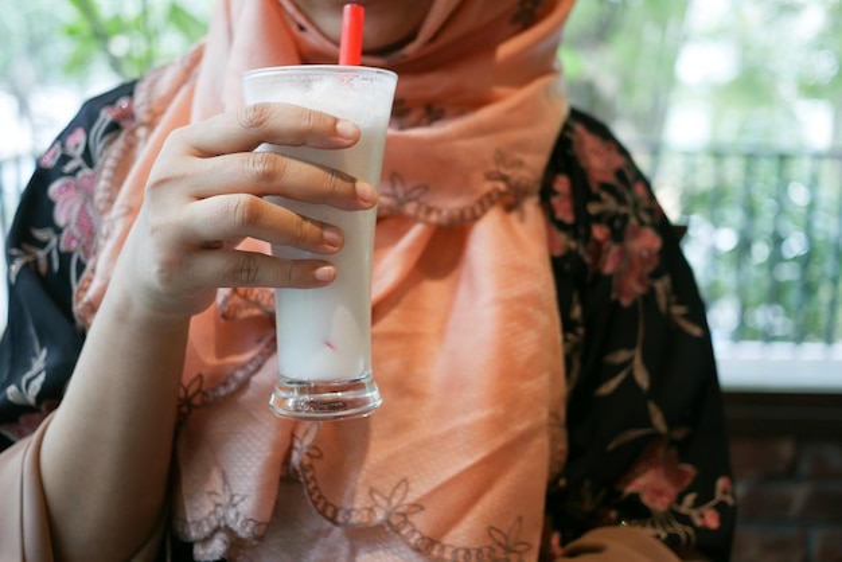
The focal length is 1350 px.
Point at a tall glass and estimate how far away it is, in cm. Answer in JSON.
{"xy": [345, 301], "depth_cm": 66.4}
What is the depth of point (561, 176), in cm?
87.7
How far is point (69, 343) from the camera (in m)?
0.788
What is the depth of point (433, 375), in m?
0.780
